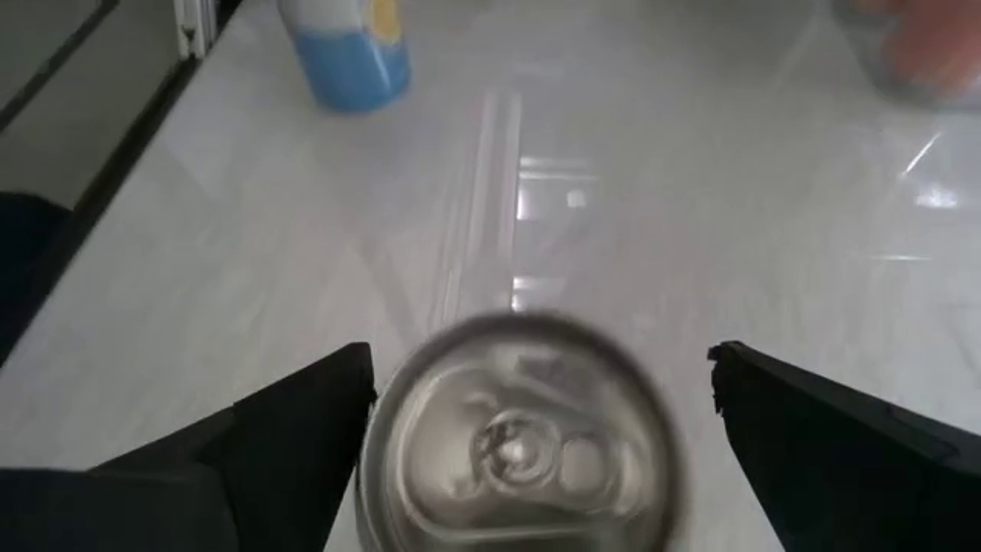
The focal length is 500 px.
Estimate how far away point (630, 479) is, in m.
0.078
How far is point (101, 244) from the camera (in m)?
0.278
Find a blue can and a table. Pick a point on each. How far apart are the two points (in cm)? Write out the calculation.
Blue can: at (345, 55), depth ~ 28.3 cm
Table: at (692, 230), depth ~ 26.2 cm
Gap across the image ~ 21.6 cm
Depth gap = 28.3 - 26.2 = 2.1 cm
Distance = sqrt(gap across the image**2 + depth gap**2) = sqrt(21.6**2 + 2.1**2) = 21.7 cm
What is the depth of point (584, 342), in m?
0.088
